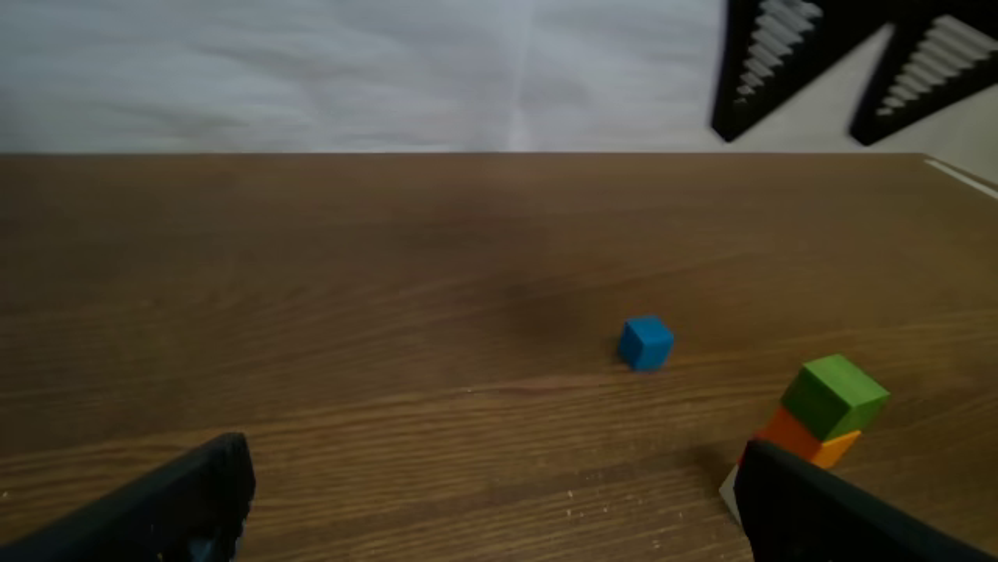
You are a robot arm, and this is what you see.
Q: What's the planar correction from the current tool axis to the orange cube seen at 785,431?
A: right 5.6 inches; down 4.2 inches
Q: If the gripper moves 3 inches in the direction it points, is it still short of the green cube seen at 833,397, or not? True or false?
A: true
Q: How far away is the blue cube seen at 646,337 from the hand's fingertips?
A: 11.1 inches
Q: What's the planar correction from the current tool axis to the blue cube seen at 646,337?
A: right 3.8 inches; down 4.7 inches
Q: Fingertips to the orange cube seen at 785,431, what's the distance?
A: 8.8 inches
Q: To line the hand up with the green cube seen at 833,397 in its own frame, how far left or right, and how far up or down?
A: right 5.9 inches; down 2.9 inches
